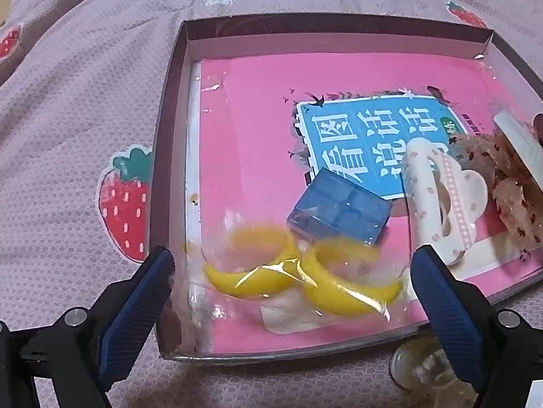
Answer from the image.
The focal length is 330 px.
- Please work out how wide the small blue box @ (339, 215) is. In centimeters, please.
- Measured across, the small blue box @ (339, 215) comes to 3.0 cm.
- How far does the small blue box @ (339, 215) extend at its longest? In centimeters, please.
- Based on the photo, the length of the small blue box @ (339, 215) is estimated at 4.3 cm.
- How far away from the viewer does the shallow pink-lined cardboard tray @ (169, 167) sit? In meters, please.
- Seen from the camera, the shallow pink-lined cardboard tray @ (169, 167) lies at a depth of 0.163 m.
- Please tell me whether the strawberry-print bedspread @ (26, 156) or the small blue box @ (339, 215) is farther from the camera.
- Between the strawberry-print bedspread @ (26, 156) and the small blue box @ (339, 215), the more distant from the lens is the strawberry-print bedspread.
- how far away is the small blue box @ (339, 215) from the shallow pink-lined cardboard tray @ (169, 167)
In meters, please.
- The segment joining the shallow pink-lined cardboard tray @ (169, 167) and the small blue box @ (339, 215) has a length of 0.090 m.
